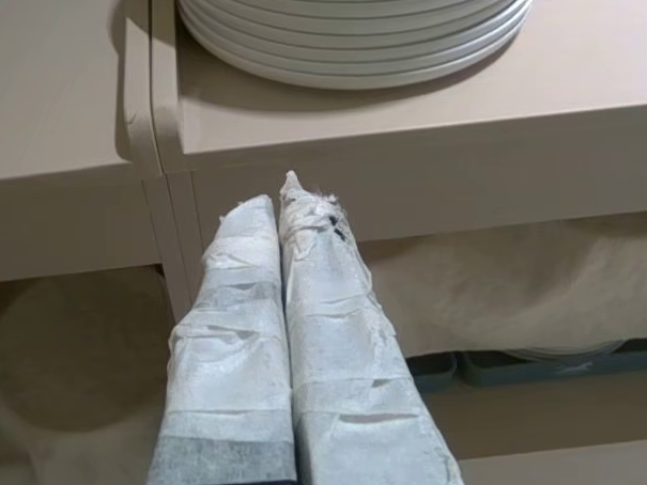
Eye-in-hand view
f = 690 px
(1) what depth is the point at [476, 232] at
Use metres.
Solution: Looks like 0.680 m.
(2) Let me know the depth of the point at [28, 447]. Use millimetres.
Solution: Close to 701 mm.
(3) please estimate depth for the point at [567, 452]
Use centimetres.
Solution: About 80.0 cm from the camera.
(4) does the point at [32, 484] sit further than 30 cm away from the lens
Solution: Yes.
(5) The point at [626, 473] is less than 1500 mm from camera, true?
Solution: Yes.
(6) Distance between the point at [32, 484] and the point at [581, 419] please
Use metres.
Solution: About 0.622 m apart.
